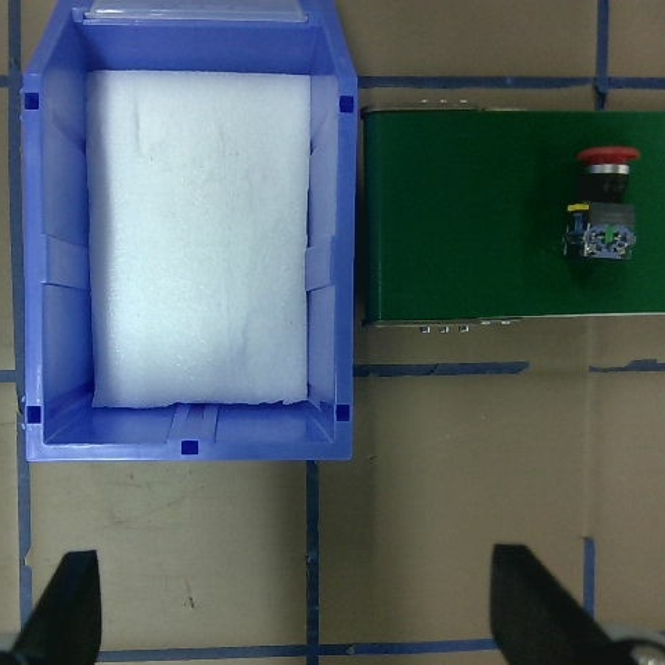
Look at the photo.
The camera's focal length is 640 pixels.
To line the gripper up with the white foam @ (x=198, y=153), it should move 48 mm left and 159 mm up.
In the gripper's forward direction, the gap from the tips to the blue bin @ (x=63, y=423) measures 265 mm.
The axial distance from the jaws to the white foam is 355 mm.
To be in line with the blue bin, the fingertips should slide 133 mm left.
